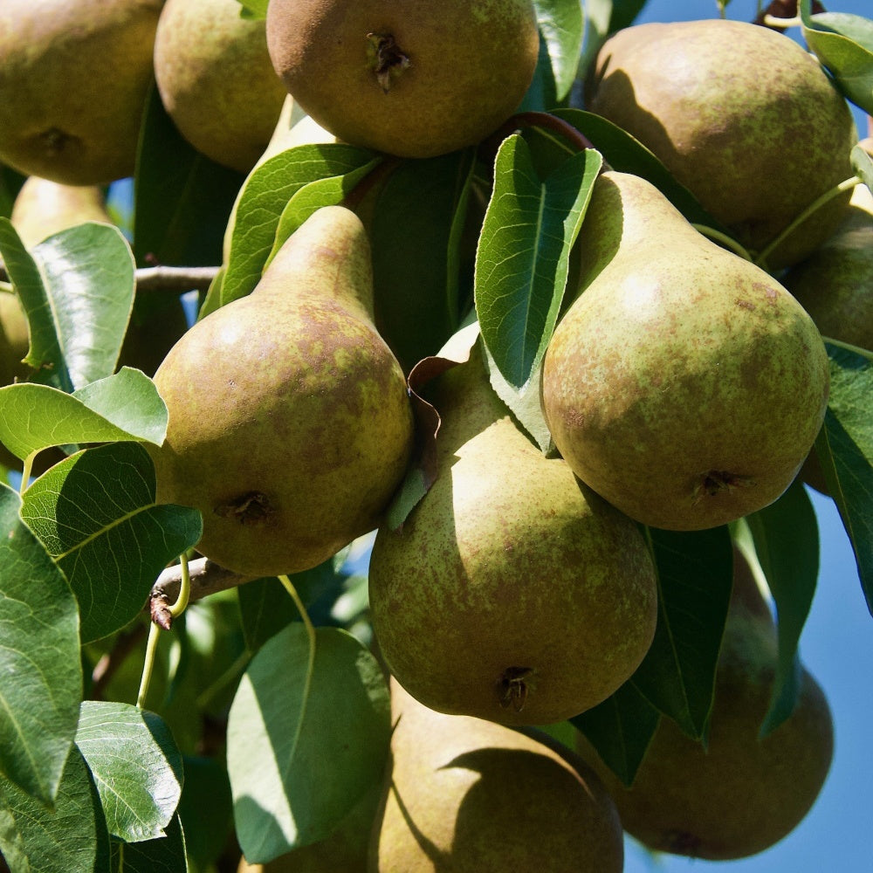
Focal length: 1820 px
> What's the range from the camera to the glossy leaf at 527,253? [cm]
48.9 cm.
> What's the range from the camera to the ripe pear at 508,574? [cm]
44.5 cm.
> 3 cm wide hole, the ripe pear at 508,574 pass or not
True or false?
False.
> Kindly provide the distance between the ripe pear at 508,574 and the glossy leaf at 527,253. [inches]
3.7 in.
